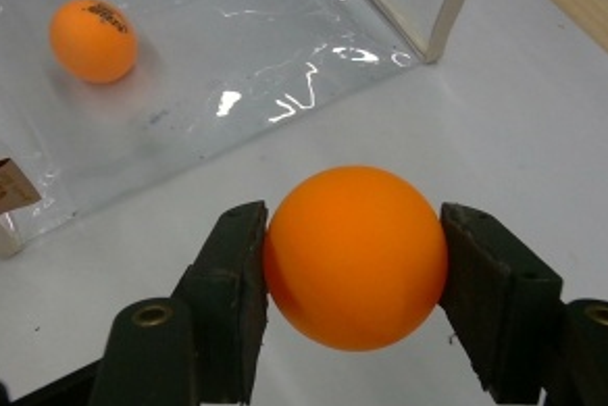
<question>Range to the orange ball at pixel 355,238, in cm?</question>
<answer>7.9 cm</answer>
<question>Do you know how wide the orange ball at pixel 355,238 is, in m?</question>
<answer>0.035 m</answer>
